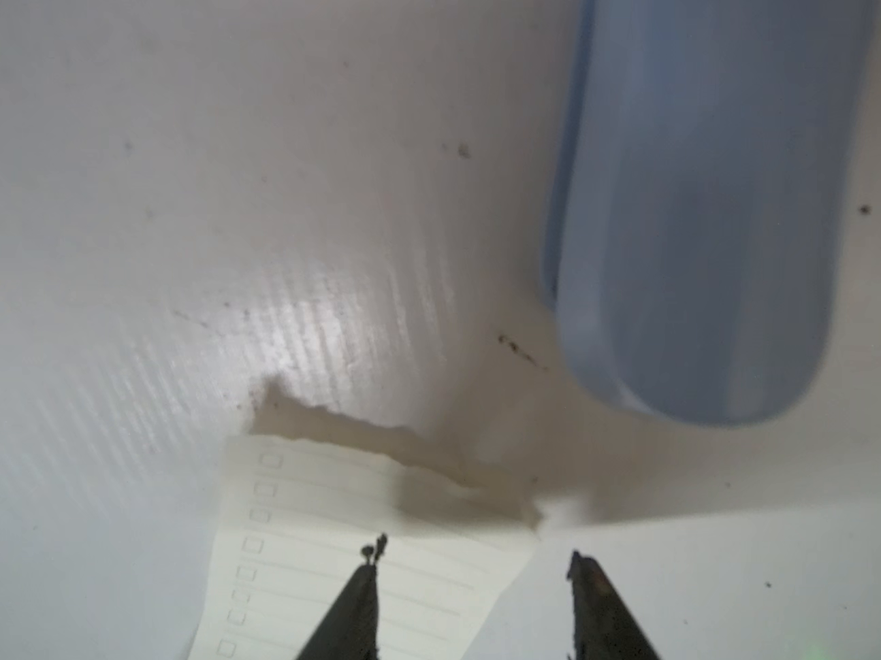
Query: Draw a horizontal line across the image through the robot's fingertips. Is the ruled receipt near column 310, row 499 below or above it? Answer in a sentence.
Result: The ruled receipt near column 310, row 499 appears above the robot's fingertips in the image.
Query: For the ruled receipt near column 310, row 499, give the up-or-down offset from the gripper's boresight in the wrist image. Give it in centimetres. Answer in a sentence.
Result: Viewed through the wrist-mounted camera, the ruled receipt near column 310, row 499 is displaced vertically from the gripper's boresight by 0.7 cm up.
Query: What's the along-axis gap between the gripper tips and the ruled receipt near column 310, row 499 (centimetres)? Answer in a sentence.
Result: Ignoring sideways offset, the ruled receipt near column 310, row 499 is ahead of the fingertips along the gripper's pointing direction by 1.6 cm.
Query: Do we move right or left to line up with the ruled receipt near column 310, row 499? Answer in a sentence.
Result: In the photo, the ruled receipt near column 310, row 499 is found to the left of the gripper.
